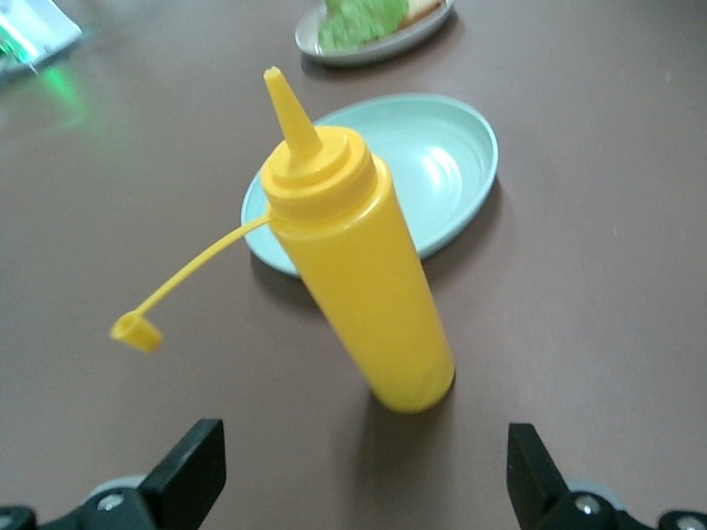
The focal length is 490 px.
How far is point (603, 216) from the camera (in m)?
0.31
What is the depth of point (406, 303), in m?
0.20
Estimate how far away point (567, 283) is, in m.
0.28
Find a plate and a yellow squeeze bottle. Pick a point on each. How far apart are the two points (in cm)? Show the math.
Plate: pixel (440, 154), depth ≈ 38.1 cm
Yellow squeeze bottle: pixel (337, 220), depth ≈ 15.6 cm
Difference in the image plane ≈ 8.5 cm
Depth difference = 38.1 − 15.6 = 22.5 cm
Distance = √(difference in the image plane² + depth difference²) = √(8.5² + 22.5²) = 24.1 cm
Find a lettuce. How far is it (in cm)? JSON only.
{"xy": [367, 11], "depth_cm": 53.6}
